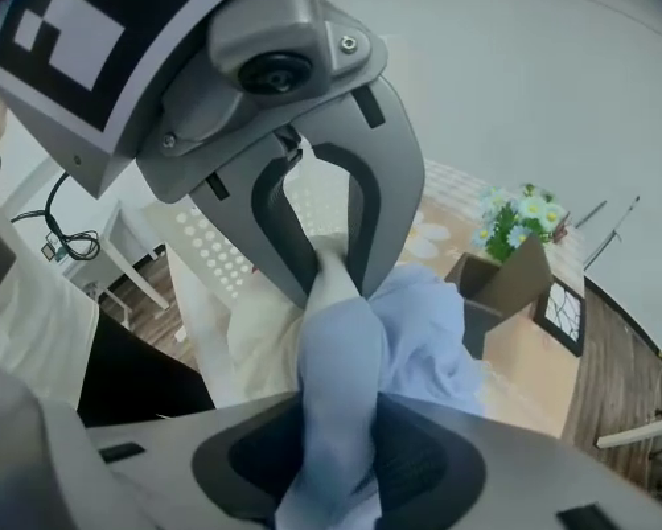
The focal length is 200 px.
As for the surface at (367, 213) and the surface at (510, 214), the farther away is the surface at (510, 214).
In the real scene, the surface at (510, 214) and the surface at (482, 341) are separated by 17.0 centimeters, point to point.
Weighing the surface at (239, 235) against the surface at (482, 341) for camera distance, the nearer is the surface at (239, 235).
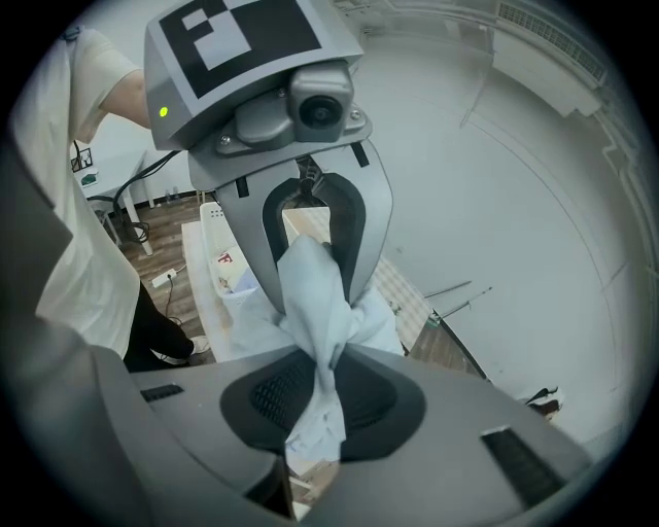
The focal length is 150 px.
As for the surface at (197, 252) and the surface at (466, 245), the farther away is the surface at (466, 245).
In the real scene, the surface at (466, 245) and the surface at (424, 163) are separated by 101.2 centimeters, point to point.
